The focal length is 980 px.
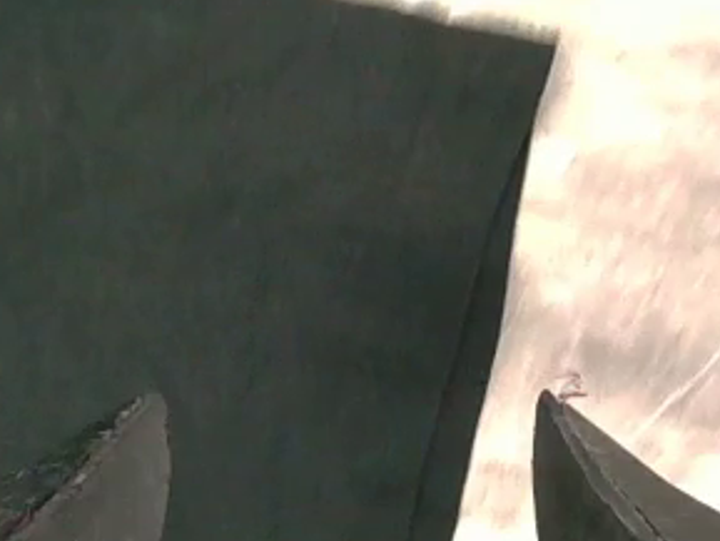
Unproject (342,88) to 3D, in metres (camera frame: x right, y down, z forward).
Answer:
(-0.004, -0.038, 0.206)

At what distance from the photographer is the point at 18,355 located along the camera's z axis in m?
0.215

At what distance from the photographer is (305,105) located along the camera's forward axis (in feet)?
0.677

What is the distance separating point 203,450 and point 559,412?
0.361ft

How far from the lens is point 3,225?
20.8 cm

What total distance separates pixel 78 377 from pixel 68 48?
0.071m

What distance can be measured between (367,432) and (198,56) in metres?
0.091

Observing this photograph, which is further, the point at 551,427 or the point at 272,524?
the point at 272,524

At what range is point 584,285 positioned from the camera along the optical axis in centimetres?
21.9

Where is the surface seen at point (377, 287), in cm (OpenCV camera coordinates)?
(0.4, 0.4, 21.7)

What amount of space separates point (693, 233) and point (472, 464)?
0.240 ft

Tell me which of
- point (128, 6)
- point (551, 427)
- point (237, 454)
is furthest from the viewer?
point (237, 454)

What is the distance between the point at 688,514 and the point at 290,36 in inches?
5.42

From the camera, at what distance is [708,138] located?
21.3 centimetres

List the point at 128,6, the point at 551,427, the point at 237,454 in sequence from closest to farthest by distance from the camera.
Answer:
the point at 551,427
the point at 128,6
the point at 237,454

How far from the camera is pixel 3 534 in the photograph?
92 millimetres

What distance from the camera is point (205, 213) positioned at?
21.0cm

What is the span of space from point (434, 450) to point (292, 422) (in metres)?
0.034

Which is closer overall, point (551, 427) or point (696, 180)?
point (551, 427)

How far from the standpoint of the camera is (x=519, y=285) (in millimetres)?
218

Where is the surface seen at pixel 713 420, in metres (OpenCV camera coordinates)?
(0.084, 0.035, 0.229)

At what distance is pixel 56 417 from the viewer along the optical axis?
8.64 inches
